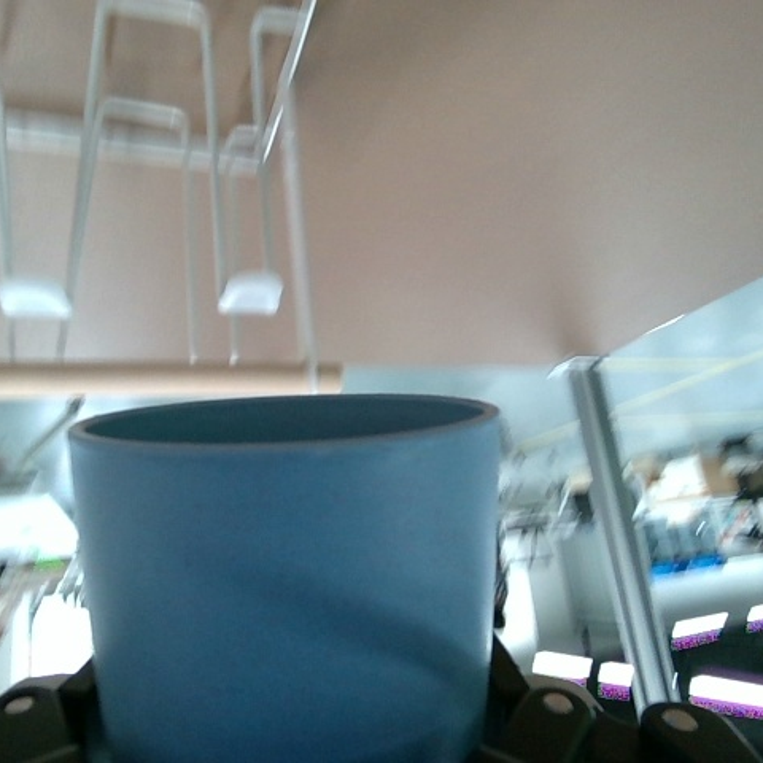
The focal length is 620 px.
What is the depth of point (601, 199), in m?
0.468
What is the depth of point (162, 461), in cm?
8.3
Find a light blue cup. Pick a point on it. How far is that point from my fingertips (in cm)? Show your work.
Where the fingertips would meet: at (312, 621), depth ~ 16.4 cm
Light blue cup: at (288, 552), depth ~ 8.3 cm
Forward = object depth - fingertip depth = 8.3 - 16.4 = -8.1 cm
Right of the fingertips ~ 0.2 cm
Down from the fingertips ~ -4.0 cm
Straight-line distance = sqrt(forward**2 + right**2 + down**2) = sqrt((-8.1)**2 + 0.2**2 + (-4.0)**2) = 9.0 cm
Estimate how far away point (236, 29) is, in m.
0.283
